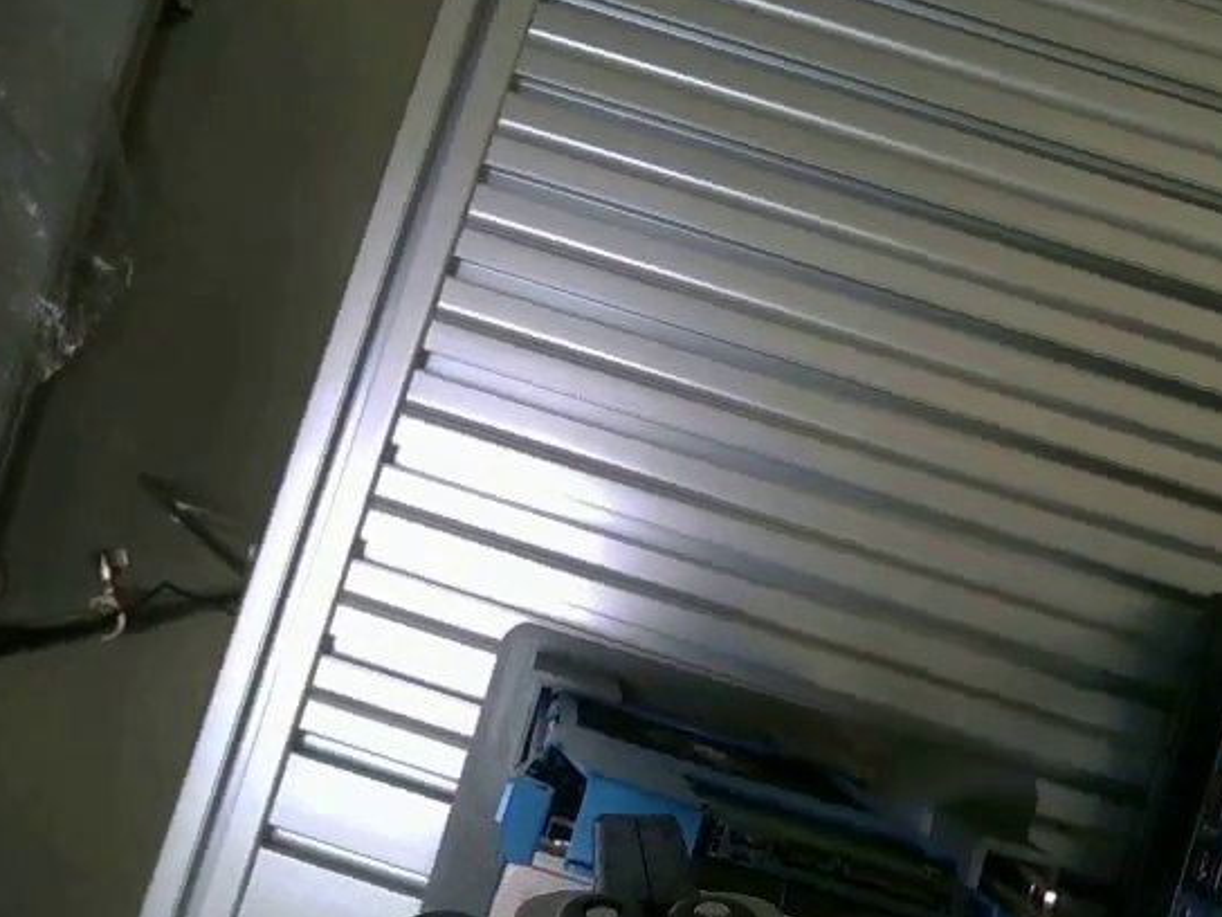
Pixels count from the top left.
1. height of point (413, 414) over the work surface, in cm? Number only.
0.0
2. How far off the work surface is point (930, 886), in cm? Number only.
15.1
